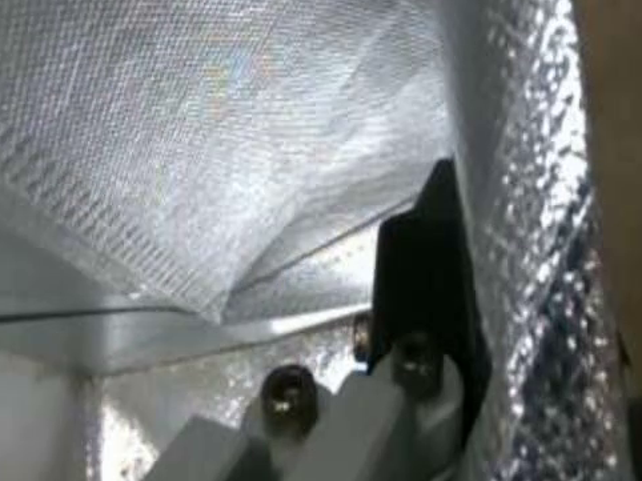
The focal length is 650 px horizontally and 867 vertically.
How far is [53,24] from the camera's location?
0.15 meters

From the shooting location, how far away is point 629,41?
30.90 inches

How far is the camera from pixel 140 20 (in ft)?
0.50

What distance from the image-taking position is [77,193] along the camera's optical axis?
17.6cm

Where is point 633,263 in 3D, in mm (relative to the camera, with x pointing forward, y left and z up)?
(628, -320, -18)

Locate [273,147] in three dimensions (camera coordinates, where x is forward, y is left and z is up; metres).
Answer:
(0.178, 0.012, 0.019)

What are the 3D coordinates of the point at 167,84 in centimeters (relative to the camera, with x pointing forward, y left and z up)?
(16.3, 3.7, 2.9)

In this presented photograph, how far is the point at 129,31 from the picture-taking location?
0.501 feet

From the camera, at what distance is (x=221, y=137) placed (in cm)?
17.6

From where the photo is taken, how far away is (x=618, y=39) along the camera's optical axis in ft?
2.59

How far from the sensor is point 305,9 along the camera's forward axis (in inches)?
5.98

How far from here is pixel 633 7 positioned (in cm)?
81.2
